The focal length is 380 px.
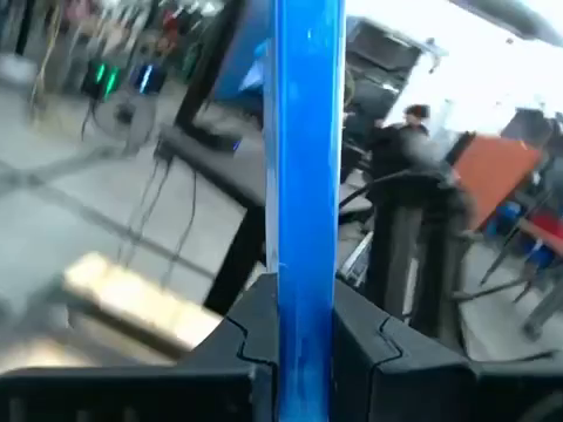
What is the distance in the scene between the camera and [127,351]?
1.416 ft

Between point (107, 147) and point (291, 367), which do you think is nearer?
point (291, 367)

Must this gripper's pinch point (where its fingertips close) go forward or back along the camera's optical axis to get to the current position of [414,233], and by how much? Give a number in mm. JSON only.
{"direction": "forward", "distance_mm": 302}

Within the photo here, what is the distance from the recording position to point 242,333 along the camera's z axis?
0.222 ft

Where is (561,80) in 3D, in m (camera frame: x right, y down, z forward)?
(2.534, -1.189, 3.618)

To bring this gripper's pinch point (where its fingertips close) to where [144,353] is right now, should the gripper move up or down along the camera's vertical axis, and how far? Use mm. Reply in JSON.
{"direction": "down", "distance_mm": 151}

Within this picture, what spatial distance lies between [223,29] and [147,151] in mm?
2975

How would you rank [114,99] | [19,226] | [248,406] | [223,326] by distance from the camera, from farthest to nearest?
1. [114,99]
2. [19,226]
3. [223,326]
4. [248,406]

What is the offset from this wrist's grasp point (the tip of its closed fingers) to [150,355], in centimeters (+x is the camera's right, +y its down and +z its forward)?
(-16.0, 15.4, 33.3)

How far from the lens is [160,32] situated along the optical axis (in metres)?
3.52

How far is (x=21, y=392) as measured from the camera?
33mm

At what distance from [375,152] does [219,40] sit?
0.54 metres

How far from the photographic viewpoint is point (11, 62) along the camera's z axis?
11.557ft

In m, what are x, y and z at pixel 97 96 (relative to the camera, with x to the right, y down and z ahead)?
(-1.815, -1.131, 3.630)

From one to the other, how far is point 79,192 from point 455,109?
11.739 feet

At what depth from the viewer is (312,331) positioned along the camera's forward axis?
8.0 cm

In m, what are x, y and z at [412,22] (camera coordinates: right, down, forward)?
(1.317, -1.907, 3.941)

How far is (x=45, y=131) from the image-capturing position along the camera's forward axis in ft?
9.58

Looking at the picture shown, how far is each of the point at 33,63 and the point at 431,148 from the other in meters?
4.29

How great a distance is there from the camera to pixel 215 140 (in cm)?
90.7

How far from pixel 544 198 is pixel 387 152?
4.17 meters

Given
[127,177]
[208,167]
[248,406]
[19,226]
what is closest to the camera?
[248,406]

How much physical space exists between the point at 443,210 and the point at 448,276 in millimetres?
66

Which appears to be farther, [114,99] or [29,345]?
[114,99]

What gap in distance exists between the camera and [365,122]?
3472mm

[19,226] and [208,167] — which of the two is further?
[19,226]

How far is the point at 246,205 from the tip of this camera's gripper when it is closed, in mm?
731
